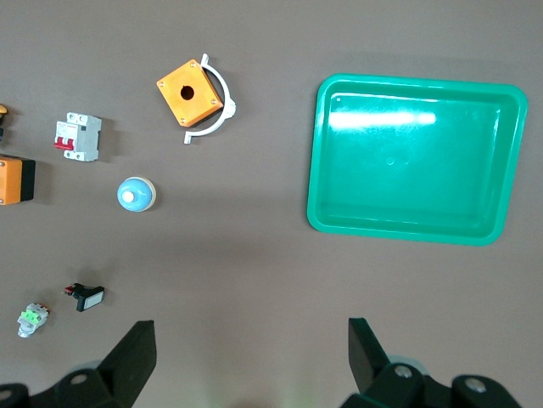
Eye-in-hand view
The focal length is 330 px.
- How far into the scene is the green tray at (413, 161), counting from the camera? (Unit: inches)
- 22.1 inches
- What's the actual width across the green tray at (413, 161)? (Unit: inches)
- 12.8 inches
